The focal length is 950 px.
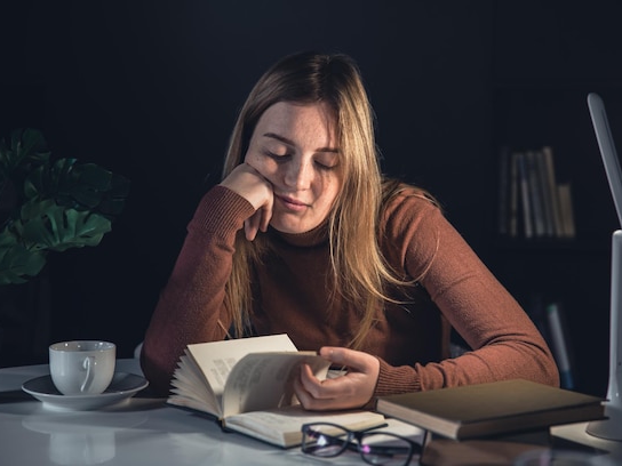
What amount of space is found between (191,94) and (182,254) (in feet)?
5.23

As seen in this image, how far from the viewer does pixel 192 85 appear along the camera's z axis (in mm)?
3174

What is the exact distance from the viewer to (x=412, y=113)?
3097 mm

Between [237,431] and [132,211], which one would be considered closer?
[237,431]

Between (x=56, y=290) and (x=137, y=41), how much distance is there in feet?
2.86

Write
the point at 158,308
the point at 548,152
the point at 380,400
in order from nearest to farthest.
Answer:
the point at 380,400 → the point at 158,308 → the point at 548,152

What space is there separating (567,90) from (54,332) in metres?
1.85

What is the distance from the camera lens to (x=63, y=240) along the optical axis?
1425 millimetres

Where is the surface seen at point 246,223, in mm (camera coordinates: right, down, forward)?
(-117, -18, 1732)

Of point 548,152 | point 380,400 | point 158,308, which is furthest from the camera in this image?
point 548,152

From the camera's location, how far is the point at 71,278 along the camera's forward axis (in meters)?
3.21

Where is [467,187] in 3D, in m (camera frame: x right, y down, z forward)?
(0.50, -0.15, 3.08)

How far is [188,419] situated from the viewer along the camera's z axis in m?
1.37

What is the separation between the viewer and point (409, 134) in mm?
3103

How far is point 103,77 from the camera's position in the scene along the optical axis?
3.16m

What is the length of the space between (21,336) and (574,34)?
1.95m

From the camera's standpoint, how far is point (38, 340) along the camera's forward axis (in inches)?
118

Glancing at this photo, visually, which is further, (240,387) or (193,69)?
(193,69)

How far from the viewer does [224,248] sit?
1.65 m

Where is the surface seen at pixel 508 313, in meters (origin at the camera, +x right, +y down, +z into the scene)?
(0.33, 0.13, 1.59)

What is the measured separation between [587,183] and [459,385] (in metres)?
1.80

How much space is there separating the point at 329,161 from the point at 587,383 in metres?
1.70
